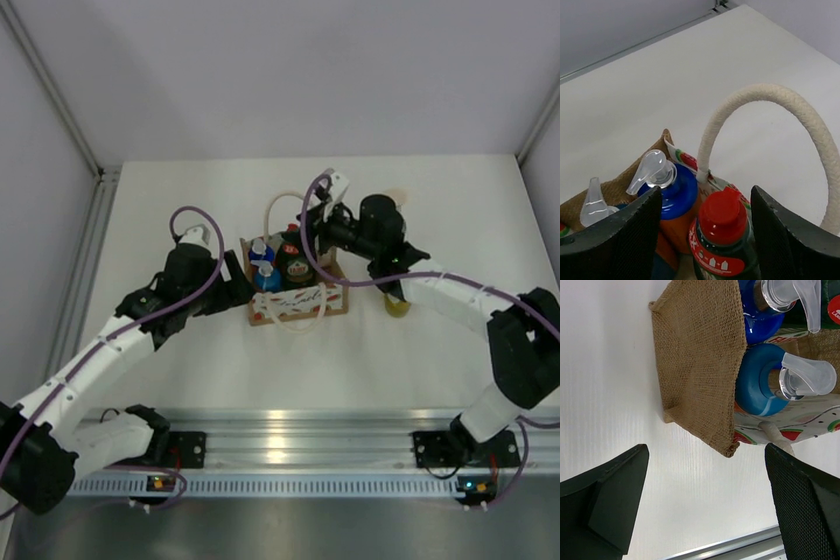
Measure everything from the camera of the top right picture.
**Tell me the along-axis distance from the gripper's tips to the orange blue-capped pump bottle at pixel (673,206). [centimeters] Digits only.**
3.4

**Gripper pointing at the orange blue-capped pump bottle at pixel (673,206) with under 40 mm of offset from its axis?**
no

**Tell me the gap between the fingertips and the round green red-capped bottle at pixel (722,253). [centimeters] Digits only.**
4.7

